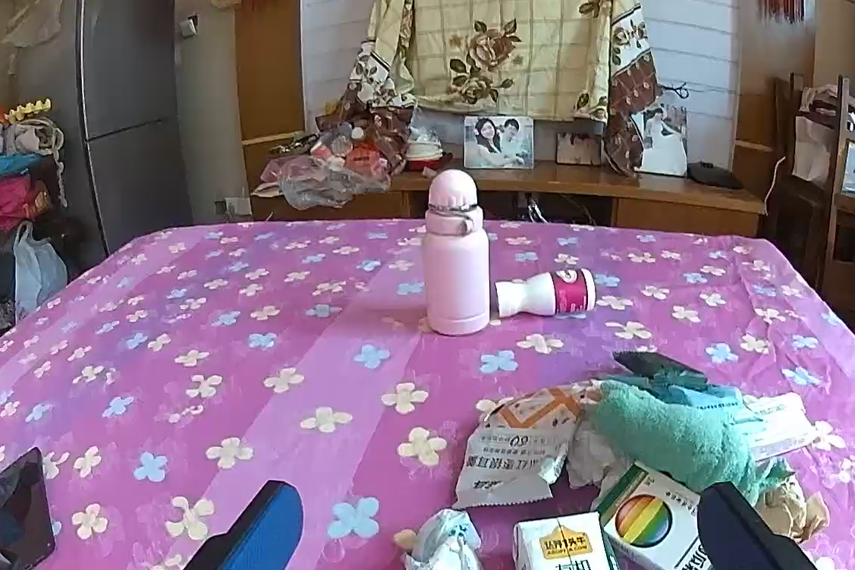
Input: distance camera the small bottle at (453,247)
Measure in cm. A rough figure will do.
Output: 44 centimetres.
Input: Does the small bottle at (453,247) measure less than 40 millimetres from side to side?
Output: Nope.
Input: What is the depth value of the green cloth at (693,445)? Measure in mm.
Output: 244 millimetres.
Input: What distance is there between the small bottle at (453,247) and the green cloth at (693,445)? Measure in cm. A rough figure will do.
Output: 29 centimetres.
